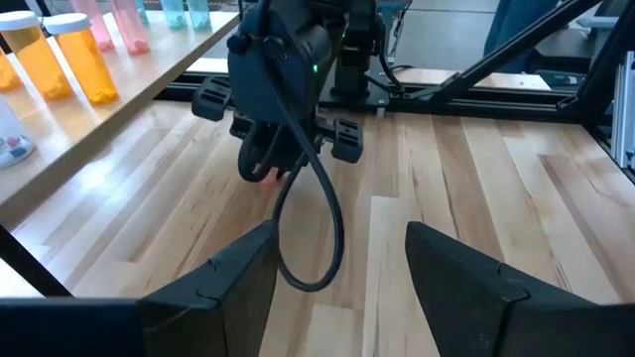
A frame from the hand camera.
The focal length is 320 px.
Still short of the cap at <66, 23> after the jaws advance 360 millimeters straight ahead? No.
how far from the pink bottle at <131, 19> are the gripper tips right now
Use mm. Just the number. 334
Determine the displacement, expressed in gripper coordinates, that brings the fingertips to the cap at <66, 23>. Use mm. left: 186 / up: 83 / forward: 148
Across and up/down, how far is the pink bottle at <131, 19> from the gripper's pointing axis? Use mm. left: 197 / up: 99
